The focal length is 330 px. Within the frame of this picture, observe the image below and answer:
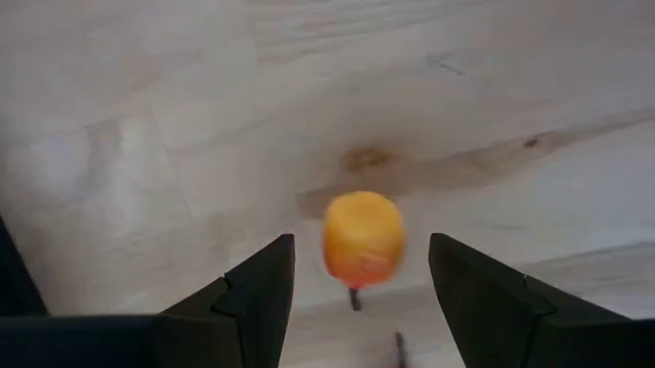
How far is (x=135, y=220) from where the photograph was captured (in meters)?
0.146

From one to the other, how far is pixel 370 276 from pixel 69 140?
13.9 centimetres

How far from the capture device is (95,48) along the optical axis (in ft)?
0.428

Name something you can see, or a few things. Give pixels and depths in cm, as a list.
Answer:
- orange fruit [363, 237]: 10.0 cm
- bench [155, 153]: 13.8 cm

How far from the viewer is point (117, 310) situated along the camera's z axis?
0.519 ft

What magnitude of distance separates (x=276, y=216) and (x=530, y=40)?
0.371 feet

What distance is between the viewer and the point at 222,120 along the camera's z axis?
0.131m

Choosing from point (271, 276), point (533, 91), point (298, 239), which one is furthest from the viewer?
point (298, 239)

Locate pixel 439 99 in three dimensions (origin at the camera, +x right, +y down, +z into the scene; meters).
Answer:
(0.040, -0.032, 0.120)

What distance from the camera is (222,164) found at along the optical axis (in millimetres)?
135

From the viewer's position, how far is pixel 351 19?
118 millimetres

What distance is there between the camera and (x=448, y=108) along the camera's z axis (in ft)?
0.396

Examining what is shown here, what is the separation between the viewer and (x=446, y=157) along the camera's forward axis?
0.410 ft

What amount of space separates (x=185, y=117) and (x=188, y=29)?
0.109 ft

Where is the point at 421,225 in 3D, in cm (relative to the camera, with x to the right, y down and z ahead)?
(3.6, 1.5, 13.2)

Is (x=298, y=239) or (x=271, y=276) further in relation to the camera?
(x=298, y=239)

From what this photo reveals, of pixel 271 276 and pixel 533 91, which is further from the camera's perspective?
pixel 533 91

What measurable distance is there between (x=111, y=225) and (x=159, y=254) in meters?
0.025
